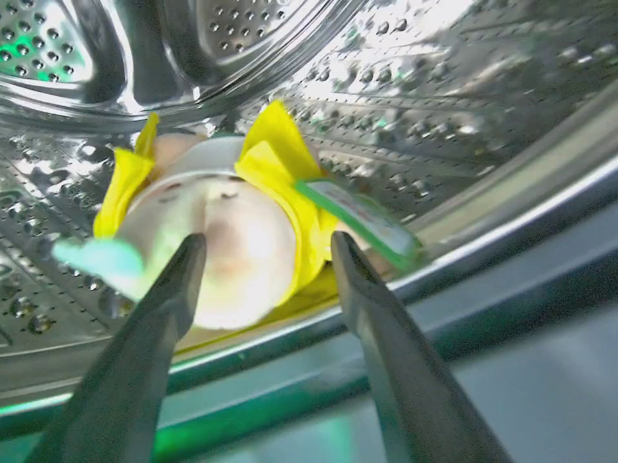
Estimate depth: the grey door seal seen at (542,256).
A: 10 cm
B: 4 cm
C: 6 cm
A
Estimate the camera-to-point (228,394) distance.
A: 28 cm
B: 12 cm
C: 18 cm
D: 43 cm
B
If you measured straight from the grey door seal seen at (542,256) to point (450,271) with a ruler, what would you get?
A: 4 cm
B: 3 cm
B
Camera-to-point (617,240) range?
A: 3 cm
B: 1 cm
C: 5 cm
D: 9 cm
D
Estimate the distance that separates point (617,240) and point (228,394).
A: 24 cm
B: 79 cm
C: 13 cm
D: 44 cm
C
